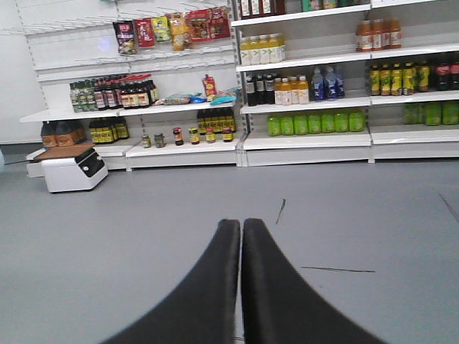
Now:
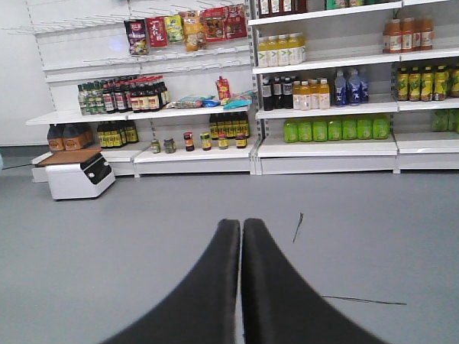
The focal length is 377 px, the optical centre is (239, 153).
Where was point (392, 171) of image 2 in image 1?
[367, 161]
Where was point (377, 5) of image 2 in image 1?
[349, 8]
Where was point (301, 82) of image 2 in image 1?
[281, 79]
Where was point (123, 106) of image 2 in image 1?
[114, 103]
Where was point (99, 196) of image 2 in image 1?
[94, 189]
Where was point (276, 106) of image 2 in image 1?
[260, 102]
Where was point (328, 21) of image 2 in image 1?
[305, 22]
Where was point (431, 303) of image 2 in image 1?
[396, 269]
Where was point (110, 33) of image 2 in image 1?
[99, 33]
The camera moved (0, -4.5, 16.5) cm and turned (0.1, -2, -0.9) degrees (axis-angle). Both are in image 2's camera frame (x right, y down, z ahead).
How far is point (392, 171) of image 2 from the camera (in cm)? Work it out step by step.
In image 1: (367, 161)
Lens distortion: small
Without the rotation = (367, 161) rotated by (-0.1, 2, 0.9) degrees = (382, 164)
Parallax in x = 382 − 392 = -10 px
Pixels from centre = 382 − 239 = 143 px
Depth = (focal length × move right − pixels from centre × move ahead) ÷ parallax = (377 × 0 − 143 × 16.5) ÷ (-10) = (0 − 2359.5) ÷ (-10) = -2359.5 ÷ (-10) = 235.9 cm
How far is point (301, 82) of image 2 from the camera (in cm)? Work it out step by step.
In image 1: (281, 79)
Lens distortion: small
Without the rotation = (281, 79) rotated by (-0.1, 2, 0.9) degrees = (296, 80)
Parallax in x = 296 − 301 = -5 px, too small to triangulate
Depth by eye ≈ 247.0 cm
